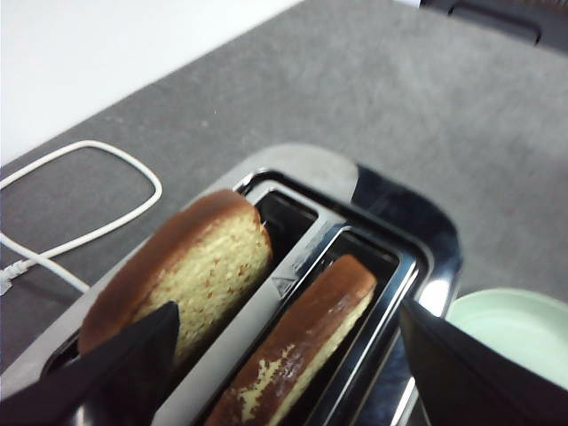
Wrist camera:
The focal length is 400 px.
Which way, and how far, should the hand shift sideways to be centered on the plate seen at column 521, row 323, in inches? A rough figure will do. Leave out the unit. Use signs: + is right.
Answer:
9
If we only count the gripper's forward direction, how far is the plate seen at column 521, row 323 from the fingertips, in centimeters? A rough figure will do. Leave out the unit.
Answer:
23
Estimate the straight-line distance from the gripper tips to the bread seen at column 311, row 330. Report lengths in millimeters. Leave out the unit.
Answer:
31
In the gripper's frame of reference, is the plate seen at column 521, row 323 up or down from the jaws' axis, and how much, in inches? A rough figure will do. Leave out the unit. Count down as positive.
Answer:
7
